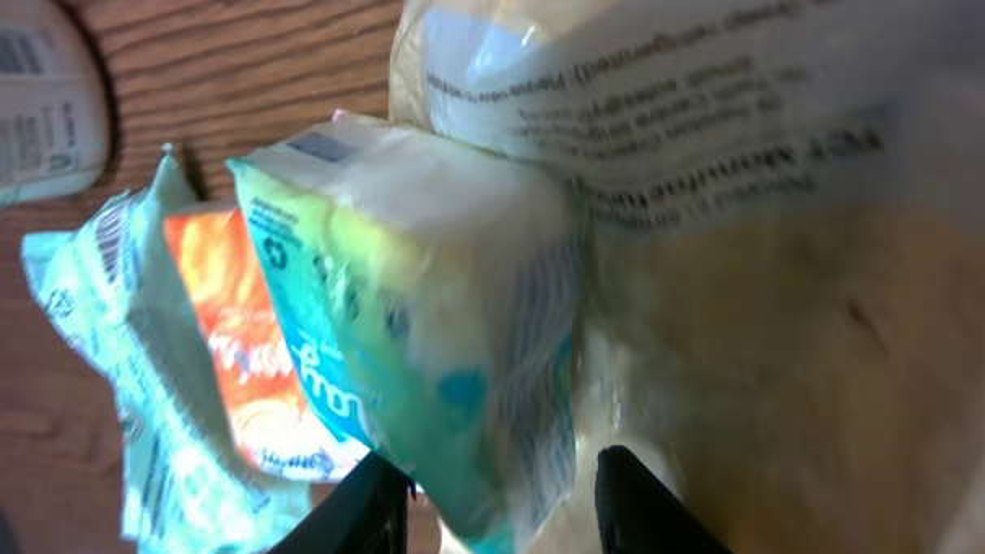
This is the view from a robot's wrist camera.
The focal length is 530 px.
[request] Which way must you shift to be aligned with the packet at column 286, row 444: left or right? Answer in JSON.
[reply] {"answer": "left"}
